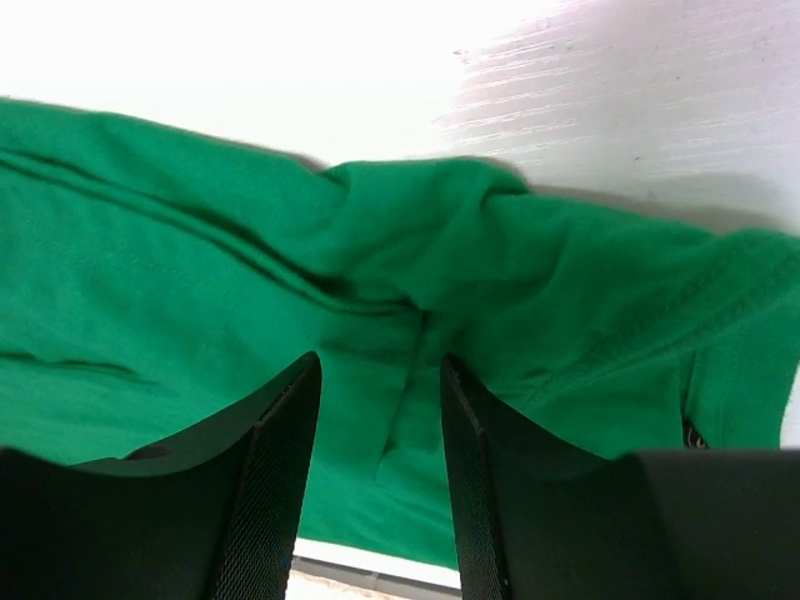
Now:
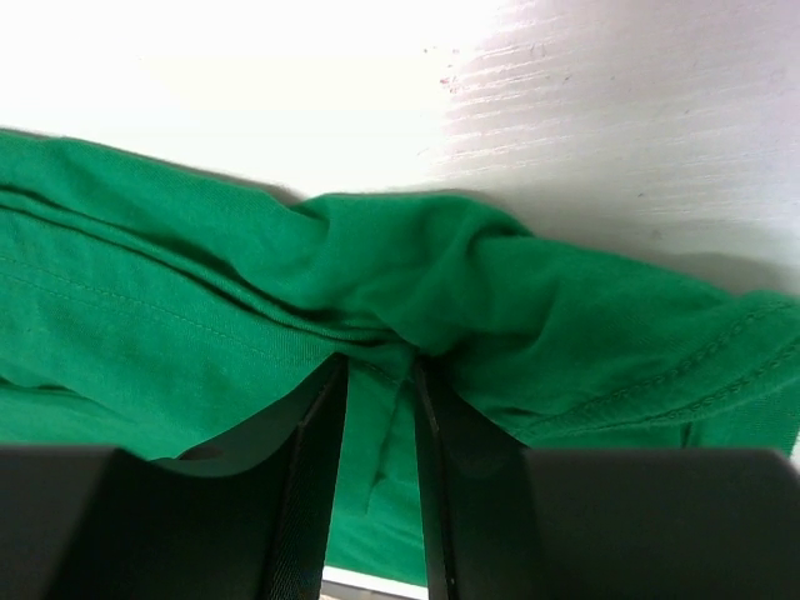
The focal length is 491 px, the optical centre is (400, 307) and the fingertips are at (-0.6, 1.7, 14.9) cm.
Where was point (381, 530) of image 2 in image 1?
[388, 504]
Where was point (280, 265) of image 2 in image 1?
[302, 228]
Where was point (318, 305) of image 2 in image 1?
[335, 269]
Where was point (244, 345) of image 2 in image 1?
[262, 312]
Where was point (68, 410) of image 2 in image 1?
[88, 385]
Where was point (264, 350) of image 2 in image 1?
[280, 318]
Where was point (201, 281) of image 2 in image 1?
[227, 248]
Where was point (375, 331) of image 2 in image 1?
[388, 297]
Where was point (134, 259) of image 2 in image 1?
[164, 227]
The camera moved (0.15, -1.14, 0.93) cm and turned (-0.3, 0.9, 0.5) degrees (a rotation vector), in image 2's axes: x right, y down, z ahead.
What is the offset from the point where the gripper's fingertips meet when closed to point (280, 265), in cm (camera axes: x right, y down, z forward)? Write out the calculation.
Same point in image 1: (302, 228)
Lens distortion: small
Without the rotation = (302, 228) rotated by (0.3, -0.9, -0.5) degrees = (293, 226)
Shift in y = 226 − 265 = -39 px
Pixels from centre = 226 − 307 = -81 px
Depth = (focal length × move down − pixels from centre × move ahead) / shift = (491 × (-1.14) − (-81) × 0.93) / (-39) = (-559.74 − (-75.33)) / (-39) = -484.41 / (-39) = 12.4 cm
Right of the camera = (x − centre x) × depth / focal length = (280 − 400) × 12.4 / 491 = -3.0 cm
Down from the camera = (y − centre y) × depth / focal length = (265 − 307) × 12.4 / 491 = -1.1 cm
From the fingertips = (right, down, depth) − fingertips = (-3.0, -1.1, 12.4) − (-0.6, 1.7, 14.9) = (-2.4, -2.8, -2.5) cm
Would the fingertips close on that exact spot? no
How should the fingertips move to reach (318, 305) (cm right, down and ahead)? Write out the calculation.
Same point in image 1: (335, 269)
Lens distortion: small
Without the rotation = (335, 269) rotated by (0.3, -0.9, -0.5) degrees = (327, 267)
Shift in y = 267 − 305 = -38 px
Pixels from centre = 267 − 307 = -40 px
Depth = (focal length × move down − pixels from centre × move ahead) / shift = (491 × (-1.14) − (-40) × 0.93) / (-38) = (-559.74 − (-37.2)) / (-38) = -522.54 / (-38) = 13.8 cm
Right of the camera = (x − centre x) × depth / focal length = (318 − 400) × 13.8 / 491 = -2.3 cm
Down from the camera = (y − centre y) × depth / focal length = (305 − 307) × 13.8 / 491 = -0.1 cm
From the fingertips = (right, down, depth) − fingertips = (-2.3, -0.1, 13.8) − (-0.6, 1.7, 14.9) = (-1.7, -1.8, -1.1) cm
Would the fingertips close on that exact spot? no
